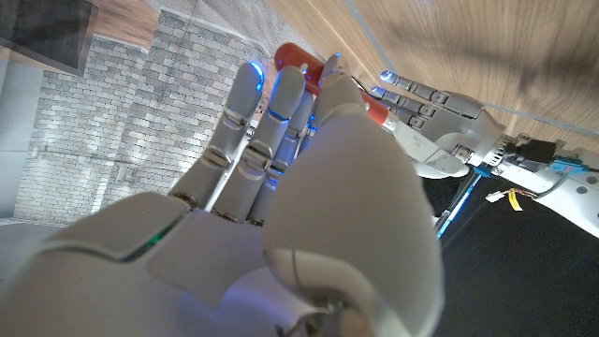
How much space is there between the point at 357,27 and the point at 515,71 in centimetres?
25.9

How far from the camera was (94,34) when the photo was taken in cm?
38.5

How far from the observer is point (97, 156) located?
0.484m

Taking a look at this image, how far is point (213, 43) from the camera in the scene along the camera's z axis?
0.520 meters

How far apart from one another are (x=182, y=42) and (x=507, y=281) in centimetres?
181.1

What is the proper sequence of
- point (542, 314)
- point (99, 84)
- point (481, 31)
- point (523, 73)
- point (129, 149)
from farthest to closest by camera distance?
point (542, 314)
point (129, 149)
point (99, 84)
point (523, 73)
point (481, 31)

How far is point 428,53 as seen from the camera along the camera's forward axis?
1.197 feet

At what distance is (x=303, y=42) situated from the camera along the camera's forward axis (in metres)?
0.663

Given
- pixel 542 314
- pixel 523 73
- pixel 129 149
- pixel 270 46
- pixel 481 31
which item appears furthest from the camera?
pixel 542 314

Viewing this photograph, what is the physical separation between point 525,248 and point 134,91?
6.005 ft

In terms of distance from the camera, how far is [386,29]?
0.364 m

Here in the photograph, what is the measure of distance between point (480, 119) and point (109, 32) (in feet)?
2.111

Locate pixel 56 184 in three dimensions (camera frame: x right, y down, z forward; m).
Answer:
(-0.530, 0.023, 0.461)

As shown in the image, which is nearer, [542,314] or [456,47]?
[456,47]

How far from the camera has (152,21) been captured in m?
0.427

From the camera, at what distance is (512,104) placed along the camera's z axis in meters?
0.377

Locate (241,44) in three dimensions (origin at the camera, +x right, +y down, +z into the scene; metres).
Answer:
(-0.147, -0.323, 0.562)

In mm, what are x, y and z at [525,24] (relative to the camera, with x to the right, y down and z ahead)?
(250, -149, 225)

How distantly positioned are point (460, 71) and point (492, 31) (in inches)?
4.76

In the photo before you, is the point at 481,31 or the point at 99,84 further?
the point at 99,84

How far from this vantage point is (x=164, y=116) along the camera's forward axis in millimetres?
528

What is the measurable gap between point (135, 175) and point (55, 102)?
20.7cm

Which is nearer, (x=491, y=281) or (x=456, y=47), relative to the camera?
(x=456, y=47)
